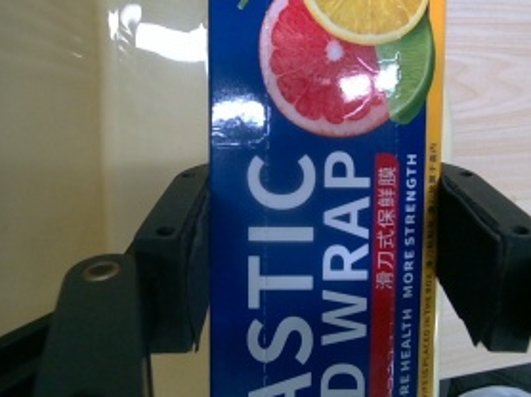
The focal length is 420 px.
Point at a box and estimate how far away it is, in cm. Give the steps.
Location: (329, 6)
Endpoints: (211, 167), (438, 167)
Span in the image = 438 - 211 = 227 px
True span ≈ 5.0 cm
Depth = focal length × true span / span in the image = 420 × 5.0 / 227 = 9.3 cm
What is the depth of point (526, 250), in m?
0.071
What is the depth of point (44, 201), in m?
0.180
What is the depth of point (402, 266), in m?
0.091
